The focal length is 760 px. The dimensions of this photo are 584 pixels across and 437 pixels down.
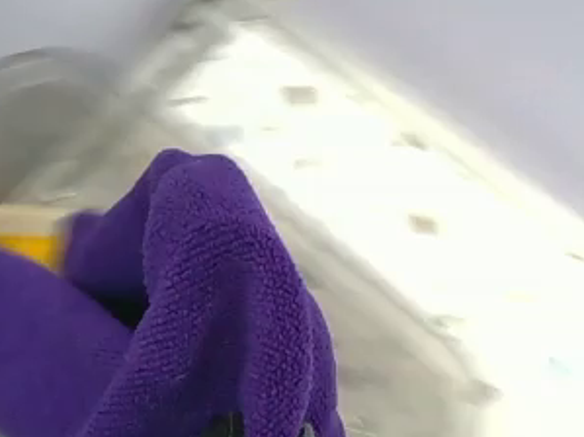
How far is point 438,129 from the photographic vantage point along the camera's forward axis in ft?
1.75

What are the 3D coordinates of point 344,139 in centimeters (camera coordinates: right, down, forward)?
(3.5, -5.2, 52.0)

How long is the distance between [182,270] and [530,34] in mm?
366

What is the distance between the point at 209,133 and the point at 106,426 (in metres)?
0.39

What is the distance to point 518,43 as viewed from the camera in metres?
0.45

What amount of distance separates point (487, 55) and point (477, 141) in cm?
7.4

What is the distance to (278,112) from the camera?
0.52 m

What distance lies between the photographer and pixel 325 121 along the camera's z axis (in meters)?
0.52

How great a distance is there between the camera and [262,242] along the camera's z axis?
12.4cm

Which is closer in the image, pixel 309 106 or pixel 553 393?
pixel 553 393

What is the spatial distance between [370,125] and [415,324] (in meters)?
0.14

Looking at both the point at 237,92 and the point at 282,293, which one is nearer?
the point at 282,293

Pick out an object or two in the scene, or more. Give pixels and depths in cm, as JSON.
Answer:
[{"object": "purple towel", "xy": [165, 293], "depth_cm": 12.7}]

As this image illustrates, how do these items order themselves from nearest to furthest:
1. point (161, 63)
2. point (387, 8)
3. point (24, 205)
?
point (24, 205)
point (387, 8)
point (161, 63)

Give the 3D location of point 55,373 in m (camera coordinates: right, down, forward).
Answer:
(-0.051, 0.034, 0.162)

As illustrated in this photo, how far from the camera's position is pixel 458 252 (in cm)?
50.1

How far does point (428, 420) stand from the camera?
1.493 feet

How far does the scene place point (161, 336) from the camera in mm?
127
